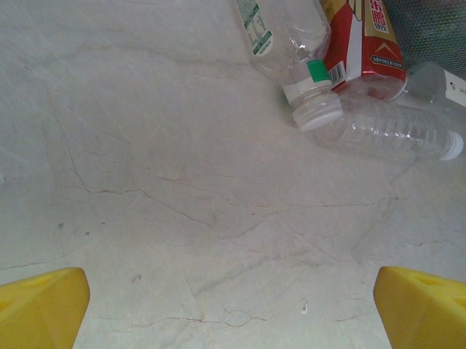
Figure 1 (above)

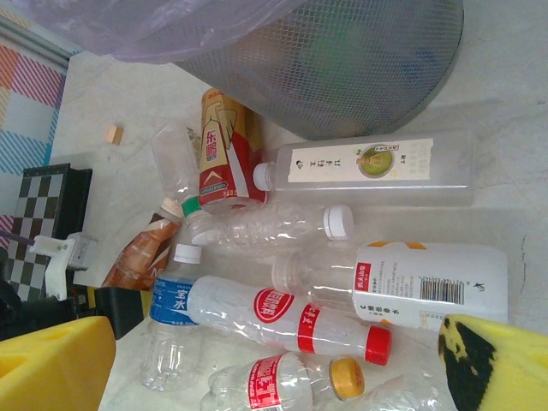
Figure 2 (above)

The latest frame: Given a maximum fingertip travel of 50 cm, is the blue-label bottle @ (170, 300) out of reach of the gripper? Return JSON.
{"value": false}
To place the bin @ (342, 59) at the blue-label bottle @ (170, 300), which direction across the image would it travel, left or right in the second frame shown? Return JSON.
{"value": "left"}
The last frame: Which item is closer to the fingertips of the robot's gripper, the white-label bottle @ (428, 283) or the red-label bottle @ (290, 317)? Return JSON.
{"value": "white-label bottle"}
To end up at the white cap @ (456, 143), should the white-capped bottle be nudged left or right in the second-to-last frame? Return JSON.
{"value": "right"}
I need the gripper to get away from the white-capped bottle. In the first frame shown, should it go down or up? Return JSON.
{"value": "down"}
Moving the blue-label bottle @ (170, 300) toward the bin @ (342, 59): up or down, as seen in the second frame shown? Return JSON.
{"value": "up"}
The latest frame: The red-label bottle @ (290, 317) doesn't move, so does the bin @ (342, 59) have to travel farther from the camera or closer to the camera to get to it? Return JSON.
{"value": "farther"}
